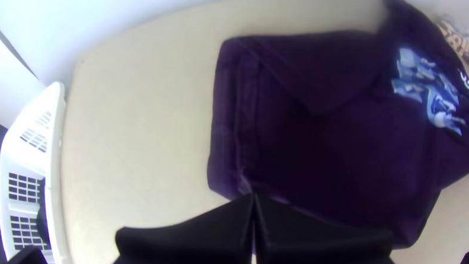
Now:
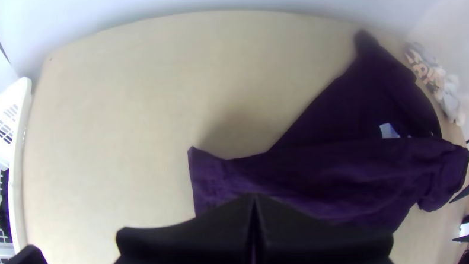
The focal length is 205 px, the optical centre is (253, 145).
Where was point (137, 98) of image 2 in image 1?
[186, 83]
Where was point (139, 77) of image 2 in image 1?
[185, 63]
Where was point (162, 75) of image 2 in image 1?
[210, 58]
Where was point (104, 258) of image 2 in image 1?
hidden
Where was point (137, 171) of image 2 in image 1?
[195, 157]
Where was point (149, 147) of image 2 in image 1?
[207, 130]
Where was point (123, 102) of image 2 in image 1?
[171, 89]
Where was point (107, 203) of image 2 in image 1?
[162, 196]
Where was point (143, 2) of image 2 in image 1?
out of view
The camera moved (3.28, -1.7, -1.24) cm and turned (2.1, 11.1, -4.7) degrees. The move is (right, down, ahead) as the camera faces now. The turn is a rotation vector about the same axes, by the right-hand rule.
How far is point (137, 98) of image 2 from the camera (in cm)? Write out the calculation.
Same point in image 1: (186, 83)
Lens distortion: too large to triangulate
Depth: about 24.9 cm
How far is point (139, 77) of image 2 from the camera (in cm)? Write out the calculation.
Same point in image 1: (185, 63)
Lens distortion: too large to triangulate
Depth: about 26.0 cm
